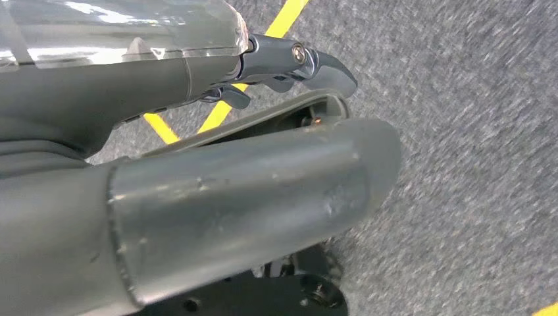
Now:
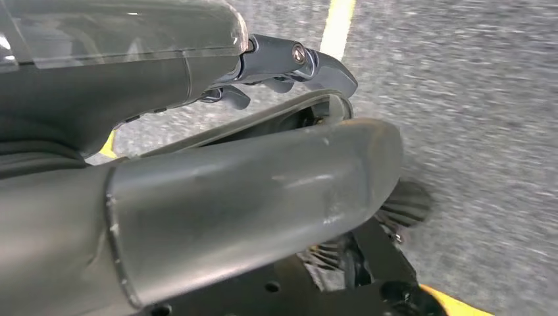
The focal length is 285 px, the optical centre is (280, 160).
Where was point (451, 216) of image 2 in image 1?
[406, 223]
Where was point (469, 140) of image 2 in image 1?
[436, 158]
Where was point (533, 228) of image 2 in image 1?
[472, 244]
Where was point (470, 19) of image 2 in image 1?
[460, 47]
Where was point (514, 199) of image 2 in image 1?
[463, 216]
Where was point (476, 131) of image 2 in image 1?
[444, 151]
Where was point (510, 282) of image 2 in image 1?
[443, 288]
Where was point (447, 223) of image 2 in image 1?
[402, 229]
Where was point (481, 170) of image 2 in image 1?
[441, 187]
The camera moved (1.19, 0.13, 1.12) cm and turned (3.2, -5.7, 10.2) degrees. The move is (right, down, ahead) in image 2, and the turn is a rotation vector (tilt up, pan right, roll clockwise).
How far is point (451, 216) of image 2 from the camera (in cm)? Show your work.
Same point in image 1: (406, 223)
Lens distortion: small
Corrected for the turn = (406, 223) rotated by (-3.2, 5.7, -10.2) degrees = (455, 216)
Disparity in x = 455 - 451 = 4 px, too small to triangulate
Depth: about 38.5 cm
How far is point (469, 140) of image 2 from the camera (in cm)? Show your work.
Same point in image 1: (436, 158)
Lens distortion: small
Corrected for the turn = (436, 158) rotated by (-3.2, 5.7, -10.2) degrees = (473, 142)
Disparity in x = 473 - 469 = 4 px, too small to triangulate
Depth: about 36.6 cm
